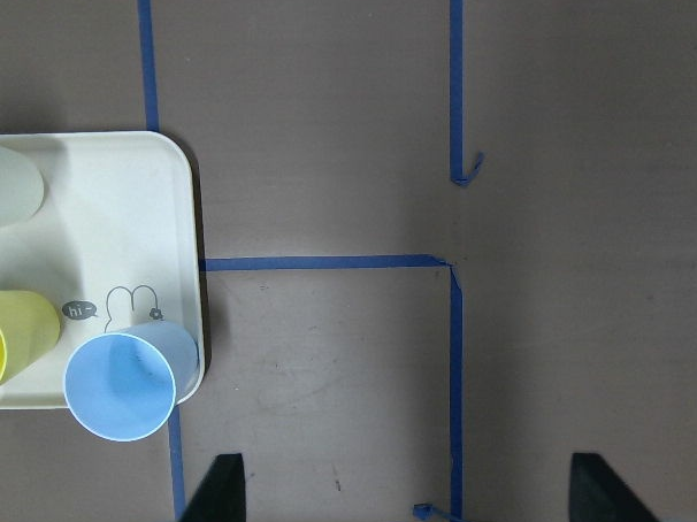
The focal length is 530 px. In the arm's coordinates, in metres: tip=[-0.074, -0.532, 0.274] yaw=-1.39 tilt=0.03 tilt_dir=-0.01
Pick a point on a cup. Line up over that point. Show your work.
Cup: pixel (127, 378)
Where the gripper would land: (387, 312)
Gap right in the image ≈ -0.209 m
Gap up in the image ≈ -0.046 m
Image right, in the arm's axes = (cos(yaw), sin(yaw)) = (cos(-1.39), sin(-1.39)) = (0.180, -0.984)
Image up, in the arm's axes = (-sin(yaw), cos(yaw)) = (0.984, 0.180)
Move = gap right · image right + gap up · image up = -0.209 · (0.180, -0.984) + (-0.046) · (0.984, 0.180) = (-0.083, 0.197) m
Target = tip + move = (-0.074, -0.532) + (-0.083, 0.197) = (-0.157, -0.335) m
Length of the move = √((-0.083)² + 0.197²) = 0.214 m
Lined up before the move (within 0.02 m)? 0.214 ≥ 0.02, so no
